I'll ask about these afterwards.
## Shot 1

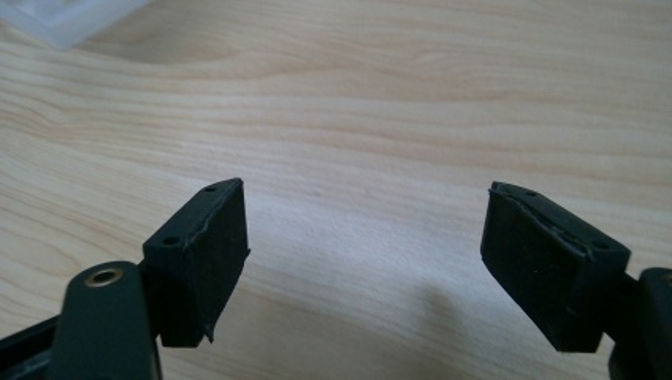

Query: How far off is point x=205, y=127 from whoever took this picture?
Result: 159 millimetres
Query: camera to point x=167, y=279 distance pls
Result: 66 millimetres
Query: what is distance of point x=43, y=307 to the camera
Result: 116 millimetres
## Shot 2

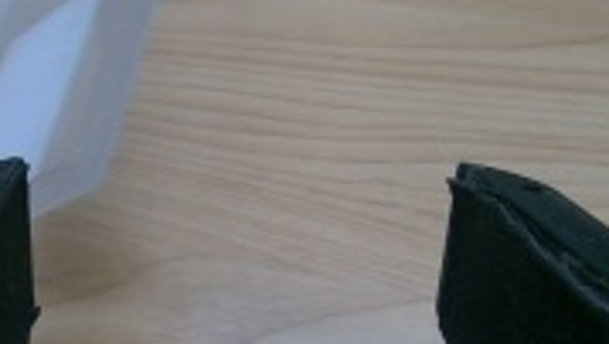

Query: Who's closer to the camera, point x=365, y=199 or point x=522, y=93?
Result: point x=365, y=199
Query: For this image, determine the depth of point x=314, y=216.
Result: 175 millimetres
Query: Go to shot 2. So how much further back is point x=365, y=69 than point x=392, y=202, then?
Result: 28 millimetres
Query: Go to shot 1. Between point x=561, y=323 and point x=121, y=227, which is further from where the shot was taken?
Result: point x=121, y=227
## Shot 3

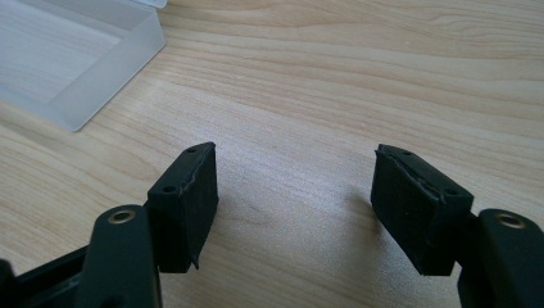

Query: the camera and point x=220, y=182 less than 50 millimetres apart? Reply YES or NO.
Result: NO
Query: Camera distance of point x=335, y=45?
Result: 156 millimetres
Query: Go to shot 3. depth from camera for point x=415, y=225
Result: 71 millimetres
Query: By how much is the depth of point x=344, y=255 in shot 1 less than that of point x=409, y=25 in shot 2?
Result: 95 millimetres
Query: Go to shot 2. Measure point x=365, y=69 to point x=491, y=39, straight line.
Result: 39 millimetres
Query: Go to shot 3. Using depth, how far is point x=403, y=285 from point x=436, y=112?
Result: 83 millimetres
